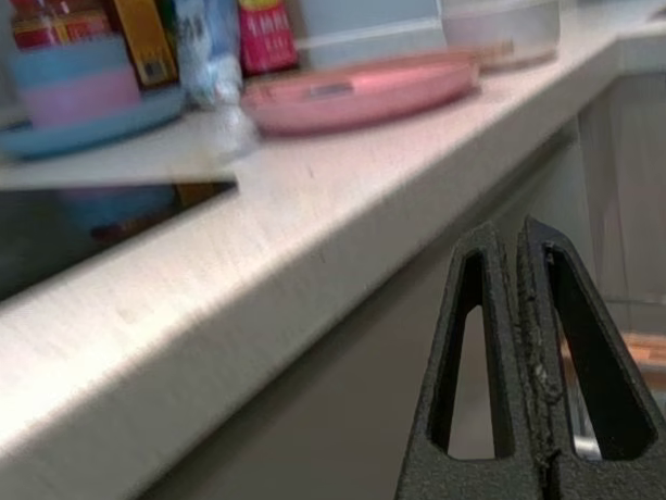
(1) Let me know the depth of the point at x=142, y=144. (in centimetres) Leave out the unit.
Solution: 66.9
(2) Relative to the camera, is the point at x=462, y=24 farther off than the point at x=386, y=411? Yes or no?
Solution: yes
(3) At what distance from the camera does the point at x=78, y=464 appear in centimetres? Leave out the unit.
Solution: 22.8
